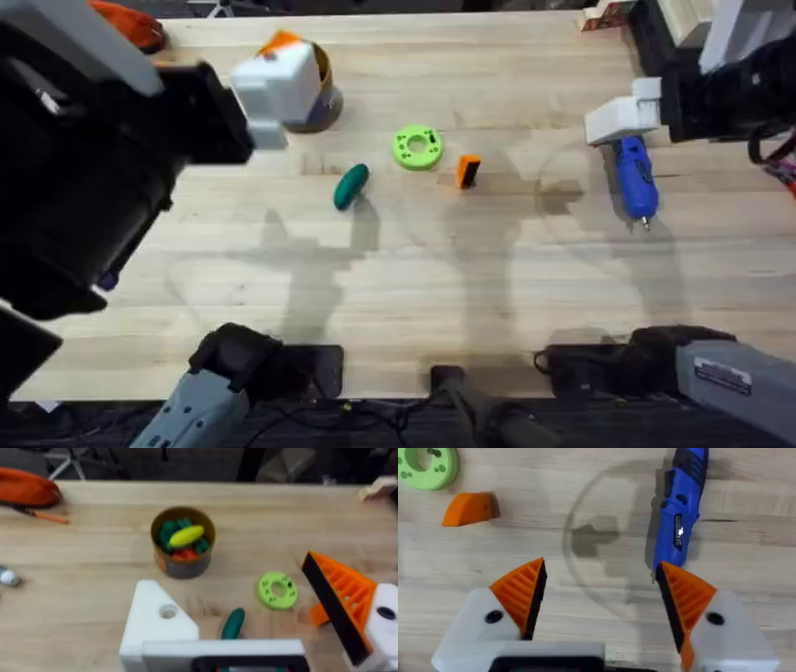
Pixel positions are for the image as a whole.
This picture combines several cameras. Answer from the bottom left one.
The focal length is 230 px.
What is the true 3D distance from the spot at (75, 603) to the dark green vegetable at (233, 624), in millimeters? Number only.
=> 347
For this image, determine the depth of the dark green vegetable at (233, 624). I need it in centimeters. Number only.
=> 45.0
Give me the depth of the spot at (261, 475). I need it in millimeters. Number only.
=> 1783
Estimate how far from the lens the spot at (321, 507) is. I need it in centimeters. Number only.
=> 77.3
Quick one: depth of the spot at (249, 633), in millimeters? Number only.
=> 485
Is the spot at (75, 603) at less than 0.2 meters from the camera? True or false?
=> False.
